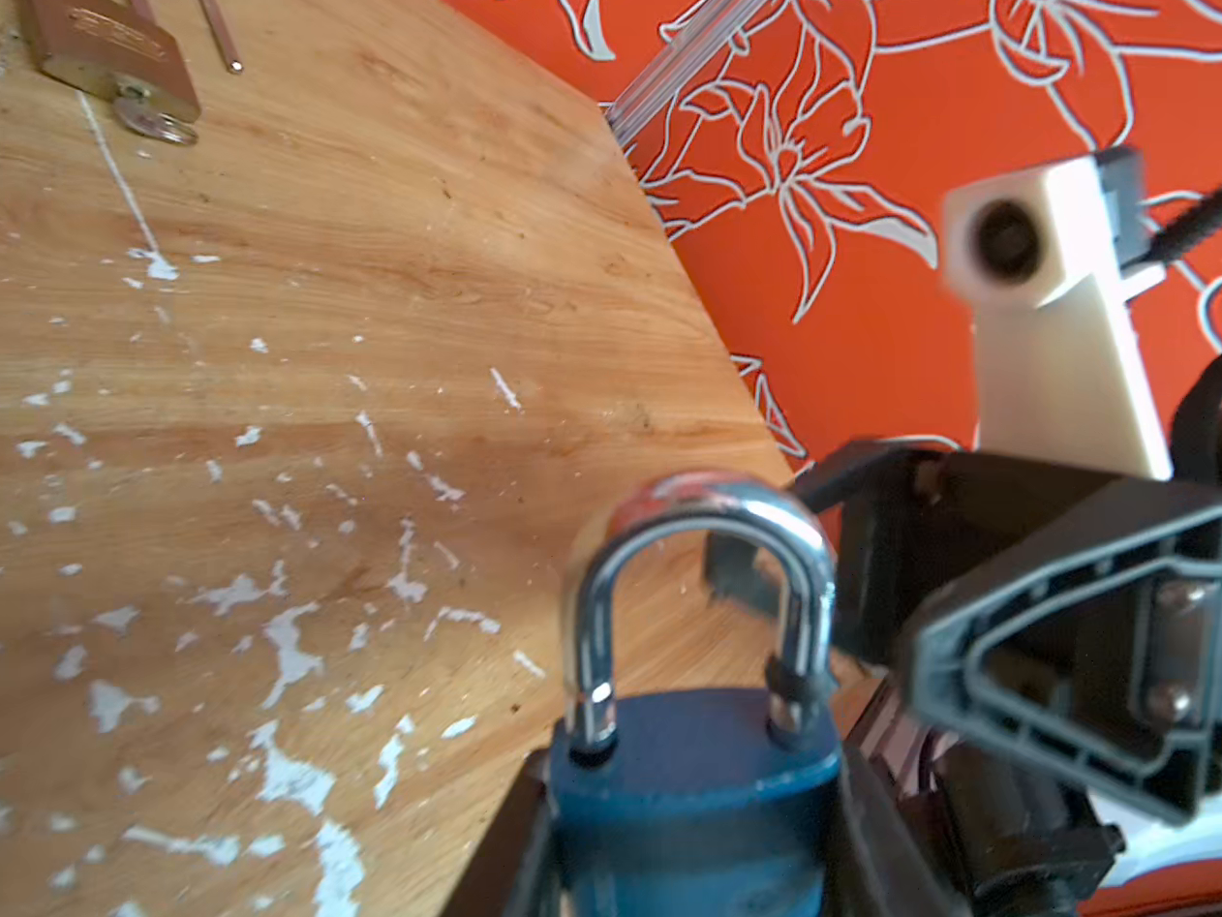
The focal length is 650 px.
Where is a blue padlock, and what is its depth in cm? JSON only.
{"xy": [693, 779], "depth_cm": 7.8}
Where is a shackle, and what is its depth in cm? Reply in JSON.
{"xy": [693, 501], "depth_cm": 7.2}
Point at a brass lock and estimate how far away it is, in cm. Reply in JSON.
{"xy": [100, 45], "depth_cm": 28.0}
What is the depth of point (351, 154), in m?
0.399
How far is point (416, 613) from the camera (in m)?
0.278
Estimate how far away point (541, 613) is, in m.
0.331
